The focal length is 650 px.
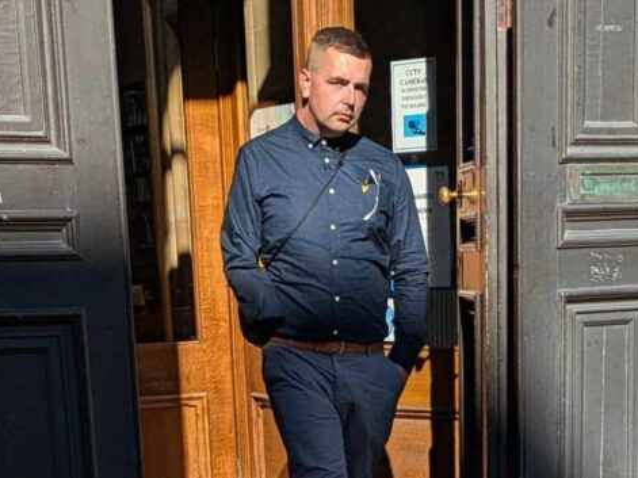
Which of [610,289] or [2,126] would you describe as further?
[610,289]

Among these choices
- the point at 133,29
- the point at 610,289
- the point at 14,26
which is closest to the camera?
the point at 14,26

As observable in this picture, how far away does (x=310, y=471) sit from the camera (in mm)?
1998

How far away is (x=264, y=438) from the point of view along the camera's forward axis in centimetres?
315

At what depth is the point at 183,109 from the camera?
125 inches

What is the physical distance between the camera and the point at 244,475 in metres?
3.23

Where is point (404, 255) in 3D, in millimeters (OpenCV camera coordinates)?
(289, 55, 2190)

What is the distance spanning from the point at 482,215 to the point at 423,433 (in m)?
1.23

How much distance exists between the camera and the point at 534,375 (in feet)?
7.10

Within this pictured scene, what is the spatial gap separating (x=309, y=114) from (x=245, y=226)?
42cm

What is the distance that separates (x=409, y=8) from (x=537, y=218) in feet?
4.32

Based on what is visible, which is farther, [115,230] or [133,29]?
[133,29]

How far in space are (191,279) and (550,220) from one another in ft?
5.93

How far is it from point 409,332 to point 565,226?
2.06 feet

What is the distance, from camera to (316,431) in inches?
78.5

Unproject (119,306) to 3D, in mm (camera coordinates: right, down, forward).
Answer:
(-582, 198, 1935)

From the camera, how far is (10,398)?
1.89 m

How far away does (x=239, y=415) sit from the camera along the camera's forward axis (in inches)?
127

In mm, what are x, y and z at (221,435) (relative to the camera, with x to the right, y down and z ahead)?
(-482, 974, 3253)

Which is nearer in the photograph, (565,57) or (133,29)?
(565,57)

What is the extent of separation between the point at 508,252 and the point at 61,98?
1.46m

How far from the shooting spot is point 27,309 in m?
1.86

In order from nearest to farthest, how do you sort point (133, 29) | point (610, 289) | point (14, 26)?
point (14, 26)
point (610, 289)
point (133, 29)
